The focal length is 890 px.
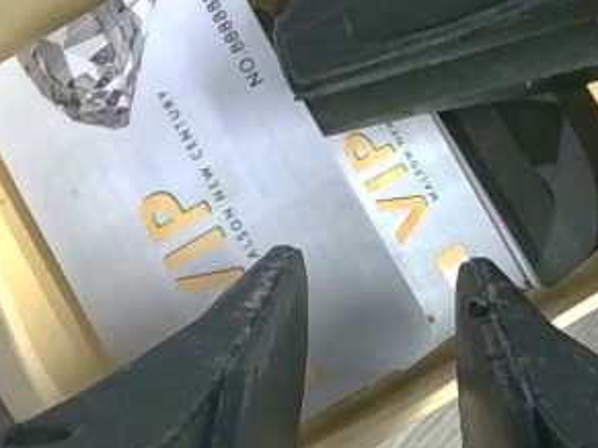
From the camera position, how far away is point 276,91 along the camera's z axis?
6.58 inches

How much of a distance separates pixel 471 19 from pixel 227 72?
0.161ft

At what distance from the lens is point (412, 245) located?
18.0cm

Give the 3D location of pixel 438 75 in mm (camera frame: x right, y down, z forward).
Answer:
(26, -28, 161)

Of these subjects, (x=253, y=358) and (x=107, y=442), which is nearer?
(x=107, y=442)

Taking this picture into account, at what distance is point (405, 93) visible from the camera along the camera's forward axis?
161mm

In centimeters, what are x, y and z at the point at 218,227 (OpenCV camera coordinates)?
(-1.4, 0.0, 16.4)

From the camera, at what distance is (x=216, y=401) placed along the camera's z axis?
8.7 cm

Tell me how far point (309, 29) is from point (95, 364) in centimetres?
7.3

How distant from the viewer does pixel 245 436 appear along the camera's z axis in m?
0.089

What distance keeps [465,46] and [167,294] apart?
0.070 metres

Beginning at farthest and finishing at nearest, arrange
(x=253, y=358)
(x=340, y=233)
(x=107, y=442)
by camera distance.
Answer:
1. (x=340, y=233)
2. (x=253, y=358)
3. (x=107, y=442)

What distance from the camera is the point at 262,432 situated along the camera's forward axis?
0.099 m

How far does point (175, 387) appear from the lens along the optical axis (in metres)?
0.090

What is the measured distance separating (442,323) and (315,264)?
31 mm

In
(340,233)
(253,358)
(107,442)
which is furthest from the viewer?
(340,233)

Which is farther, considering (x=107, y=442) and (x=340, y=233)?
(x=340, y=233)

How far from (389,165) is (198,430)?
0.358 feet

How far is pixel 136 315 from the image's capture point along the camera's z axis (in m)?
0.165

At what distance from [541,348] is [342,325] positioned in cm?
6.9

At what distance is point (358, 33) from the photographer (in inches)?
5.55

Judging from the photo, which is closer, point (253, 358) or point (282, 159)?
point (253, 358)

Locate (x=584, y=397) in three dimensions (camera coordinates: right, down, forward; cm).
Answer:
(2.7, 1.6, 8.3)
